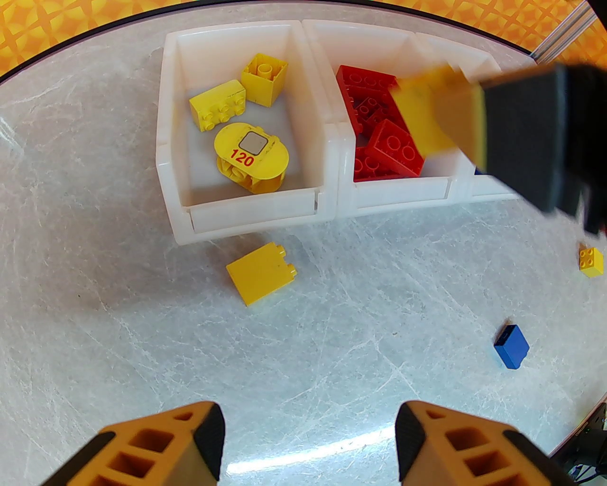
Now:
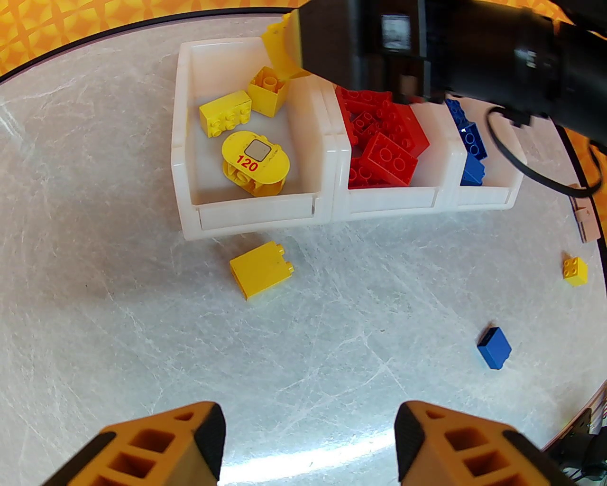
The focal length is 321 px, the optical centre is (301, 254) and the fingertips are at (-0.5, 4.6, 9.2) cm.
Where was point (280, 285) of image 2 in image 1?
[282, 289]
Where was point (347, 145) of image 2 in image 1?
[350, 134]
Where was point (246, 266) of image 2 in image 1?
[244, 271]
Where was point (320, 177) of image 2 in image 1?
[323, 169]
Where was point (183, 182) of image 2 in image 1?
[171, 183]
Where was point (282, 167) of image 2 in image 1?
[281, 160]
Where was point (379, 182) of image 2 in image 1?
[387, 172]
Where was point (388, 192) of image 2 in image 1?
[397, 184]
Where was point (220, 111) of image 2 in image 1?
[211, 103]
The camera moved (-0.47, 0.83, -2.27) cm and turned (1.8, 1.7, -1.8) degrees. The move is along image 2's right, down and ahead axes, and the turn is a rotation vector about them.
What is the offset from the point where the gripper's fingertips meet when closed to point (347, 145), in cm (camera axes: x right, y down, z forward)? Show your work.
In image 1: (350, 134)
Lens distortion: small
Without the rotation = (350, 134) rotated by (-1.8, -1.7, 1.8) degrees = (343, 147)
Parallax in x = 343 - 347 = -4 px, too small to triangulate
Depth by eye ≈ 22.8 cm
Right of the camera ≈ 3.4 cm
Down from the camera ≈ -8.2 cm
From the fingertips = (right, down, depth) - fingertips = (3.4, -8.2, 22.8) - (-0.5, 4.6, 9.2) = (3.9, -12.8, 13.6) cm
Would the fingertips close on that exact spot? no
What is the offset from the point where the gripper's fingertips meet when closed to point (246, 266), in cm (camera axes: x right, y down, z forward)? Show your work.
In image 1: (244, 271)
Lens distortion: small
Without the rotation = (244, 271) rotated by (-1.8, -1.7, 1.8) degrees = (233, 279)
Parallax in x = 233 - 246 = -13 px
Pixels from centre = 233 - 301 = -68 px
Depth = (focal length × move right - pixels from centre × move ahead) / parallax = (321 × (-0.47) - (-68) × (-2.27)) / (-13) = (-150.87 - 154.36) / (-13) = -305.23 / (-13) = 23.5 cm
Right of the camera = (x - centre x) × depth / focal length = (246 - 301) × 23.5 / 321 = -4.0 cm
Down from the camera = (y - centre y) × depth / focal length = (266 - 254) × 23.5 / 321 = 0.9 cm
From the fingertips = (right, down, depth) - fingertips = (-4.0, 0.9, 23.5) - (-0.5, 4.6, 9.2) = (-3.5, -3.7, 14.3) cm
Would the fingertips close on that exact spot? no
